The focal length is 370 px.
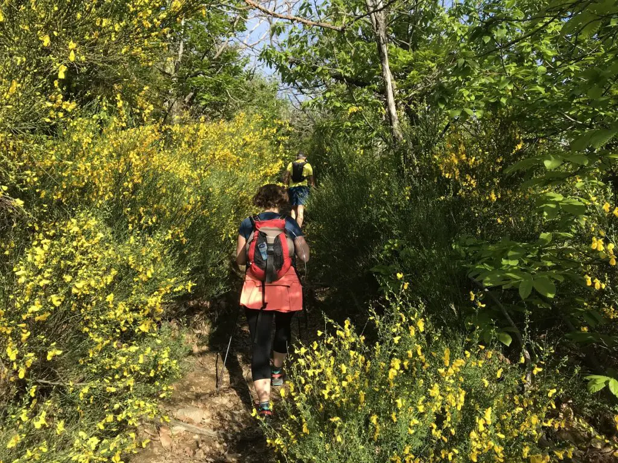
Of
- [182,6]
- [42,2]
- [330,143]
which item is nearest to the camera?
[42,2]

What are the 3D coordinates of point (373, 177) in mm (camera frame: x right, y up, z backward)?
(896, 746, -5082)

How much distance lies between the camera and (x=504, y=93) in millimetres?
3326

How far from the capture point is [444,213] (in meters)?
3.67

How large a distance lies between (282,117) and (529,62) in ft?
37.1

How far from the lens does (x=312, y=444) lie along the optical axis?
1.94m

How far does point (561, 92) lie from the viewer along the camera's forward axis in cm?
321

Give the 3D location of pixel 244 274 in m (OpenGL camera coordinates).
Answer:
(-1.05, -0.70, -5.94)

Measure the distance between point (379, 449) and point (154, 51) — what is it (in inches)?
212

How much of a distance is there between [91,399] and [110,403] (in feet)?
0.60

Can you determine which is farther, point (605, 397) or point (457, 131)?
point (457, 131)

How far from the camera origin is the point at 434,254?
10.7 feet

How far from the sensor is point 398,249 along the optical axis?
3.65m

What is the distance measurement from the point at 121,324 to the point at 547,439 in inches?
117

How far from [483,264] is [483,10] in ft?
8.16

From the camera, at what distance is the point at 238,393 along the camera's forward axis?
355 cm

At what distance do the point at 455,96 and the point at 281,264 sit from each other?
267cm

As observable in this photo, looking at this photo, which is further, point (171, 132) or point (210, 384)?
point (171, 132)

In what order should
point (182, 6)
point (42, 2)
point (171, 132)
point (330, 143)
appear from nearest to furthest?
point (42, 2), point (182, 6), point (171, 132), point (330, 143)

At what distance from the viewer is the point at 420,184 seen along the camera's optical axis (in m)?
3.89

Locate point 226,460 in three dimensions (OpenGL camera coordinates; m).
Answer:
(-0.61, -1.69, -2.72)

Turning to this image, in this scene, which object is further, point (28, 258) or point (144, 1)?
point (144, 1)

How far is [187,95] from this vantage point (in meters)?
10.1
